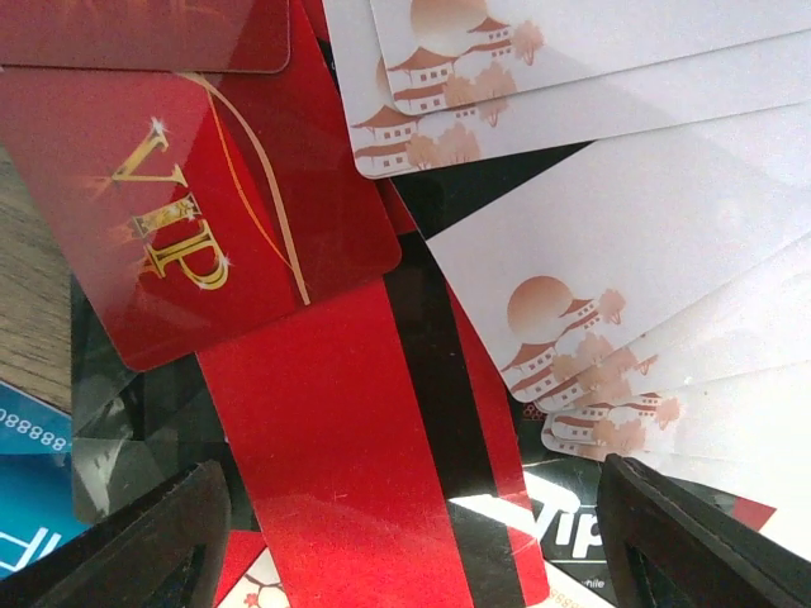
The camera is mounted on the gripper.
- If you stood behind the lens, would the white VIP card @ (454,53) be on your right compared to the red VIP card @ (207,205)?
A: no B: yes
- B
- Sweeping the red VIP card @ (207,205) away from the white VIP card @ (454,53) means moving it which way in the image, right or left?
A: left B: right
- A
